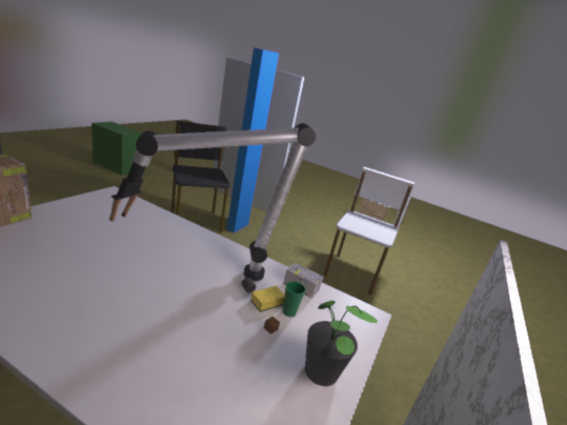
the depth at the cup at <292, 298>? Give it in metres.

1.19 m

the depth at the sponge at <267, 299>? Give it in metres.

1.24 m

the depth at the surface at <126, 206>? Give it in metres.

1.23 m

the depth at the box at <304, 278>? Give it in metres.

1.35 m

the depth at the surface at <325, 325>? Give it in metres.

1.04 m

the depth at the surface at <278, 300>? Give it in metres.

1.26 m

